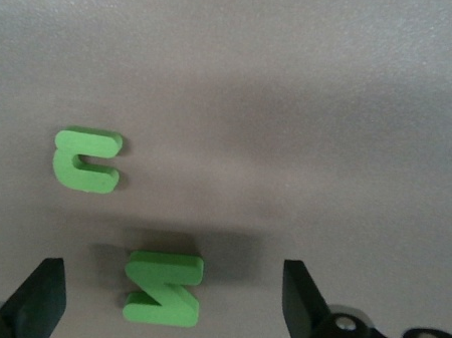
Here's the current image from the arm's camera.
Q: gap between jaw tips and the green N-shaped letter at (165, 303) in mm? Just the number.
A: 9
